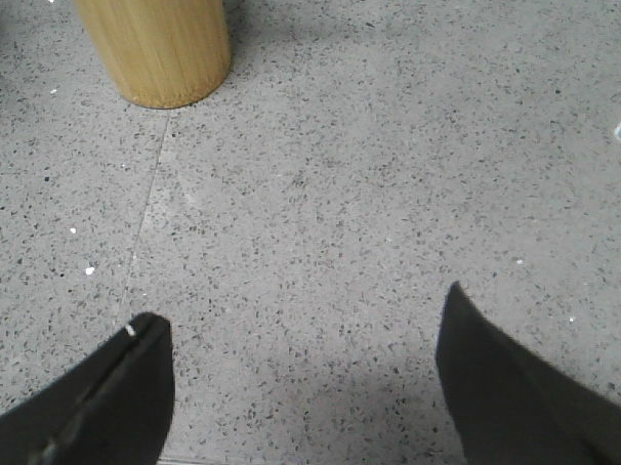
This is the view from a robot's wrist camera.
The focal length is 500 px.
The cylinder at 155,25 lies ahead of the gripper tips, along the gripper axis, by 18.1 cm.
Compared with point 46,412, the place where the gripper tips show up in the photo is higher.
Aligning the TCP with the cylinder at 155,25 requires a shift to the left.
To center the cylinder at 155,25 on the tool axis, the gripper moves 7.5 cm to the left and 6.7 cm up.
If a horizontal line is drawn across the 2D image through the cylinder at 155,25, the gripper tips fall below it.
